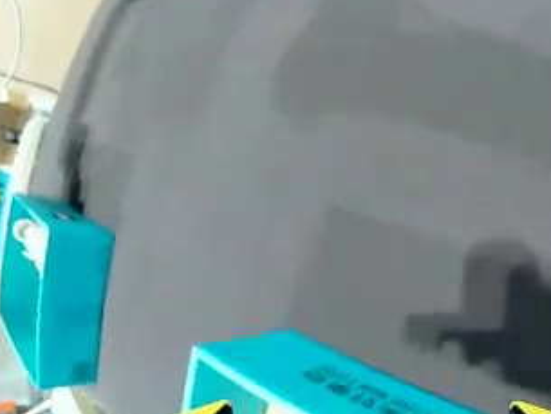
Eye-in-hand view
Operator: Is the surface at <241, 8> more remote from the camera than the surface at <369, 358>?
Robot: Yes
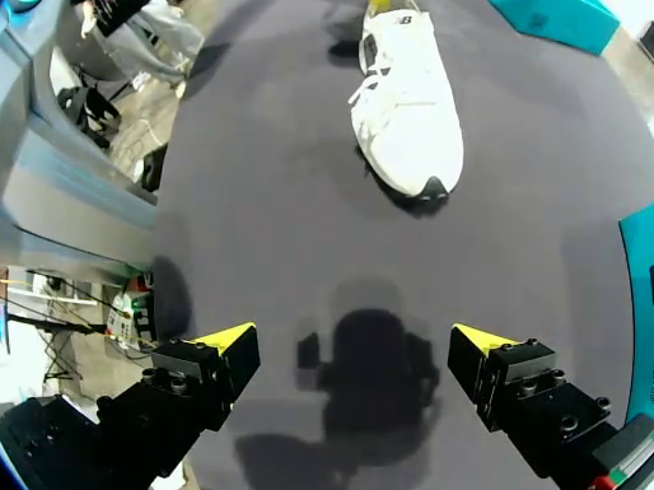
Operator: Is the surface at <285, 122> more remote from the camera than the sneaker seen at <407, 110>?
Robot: Yes
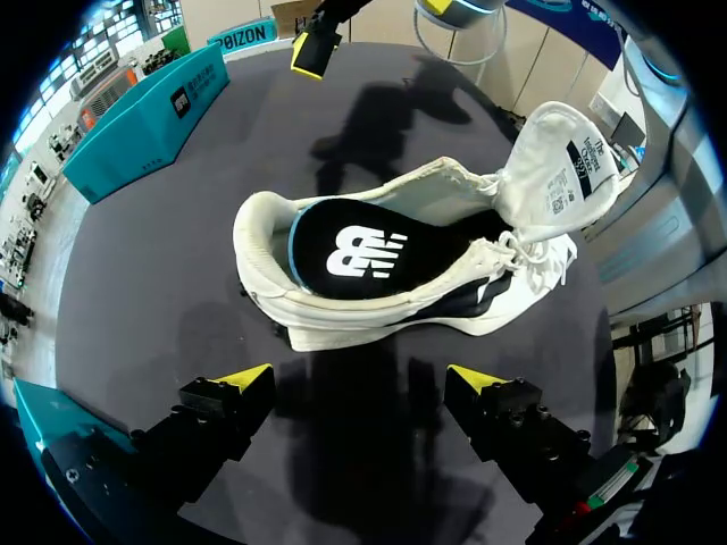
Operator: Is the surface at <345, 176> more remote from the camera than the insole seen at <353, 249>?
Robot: Yes
